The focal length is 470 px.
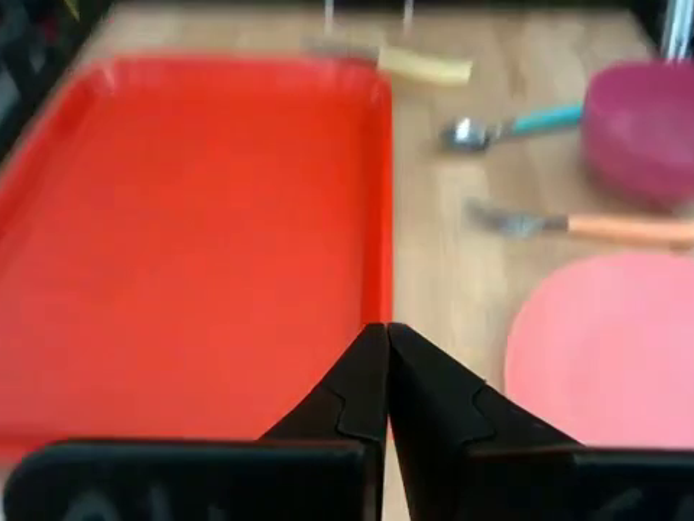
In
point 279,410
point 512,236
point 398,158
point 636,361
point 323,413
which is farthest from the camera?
point 398,158

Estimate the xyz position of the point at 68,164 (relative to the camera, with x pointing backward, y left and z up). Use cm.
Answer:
(-45.9, 28.2, 9.7)

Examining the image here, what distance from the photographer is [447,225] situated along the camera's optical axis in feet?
1.40

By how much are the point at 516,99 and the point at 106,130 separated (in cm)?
45.8

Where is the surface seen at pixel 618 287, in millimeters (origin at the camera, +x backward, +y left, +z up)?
(-393, -223, -22)

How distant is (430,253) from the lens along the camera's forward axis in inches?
15.97

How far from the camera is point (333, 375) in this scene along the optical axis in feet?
0.25

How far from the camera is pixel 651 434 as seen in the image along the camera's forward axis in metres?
0.32

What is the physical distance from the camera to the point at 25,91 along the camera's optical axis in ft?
1.70

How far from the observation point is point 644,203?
44.8 cm

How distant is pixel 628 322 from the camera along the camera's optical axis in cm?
37.3

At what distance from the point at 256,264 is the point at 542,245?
0.25 m

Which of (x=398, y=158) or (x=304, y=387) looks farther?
(x=398, y=158)

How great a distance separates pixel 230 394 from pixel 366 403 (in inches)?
10.95

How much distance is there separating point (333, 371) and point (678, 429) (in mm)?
345

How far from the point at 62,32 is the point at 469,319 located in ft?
2.00

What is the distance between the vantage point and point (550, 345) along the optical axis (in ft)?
1.17

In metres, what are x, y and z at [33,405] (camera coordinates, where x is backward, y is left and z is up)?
(-0.310, 0.217, -0.101)

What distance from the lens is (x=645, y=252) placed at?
404 millimetres

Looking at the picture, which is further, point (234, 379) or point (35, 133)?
point (35, 133)

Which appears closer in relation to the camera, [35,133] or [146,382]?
[146,382]

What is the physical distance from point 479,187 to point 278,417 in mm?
284

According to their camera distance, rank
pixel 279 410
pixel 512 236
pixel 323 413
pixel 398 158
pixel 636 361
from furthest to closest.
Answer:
pixel 398 158
pixel 512 236
pixel 636 361
pixel 279 410
pixel 323 413
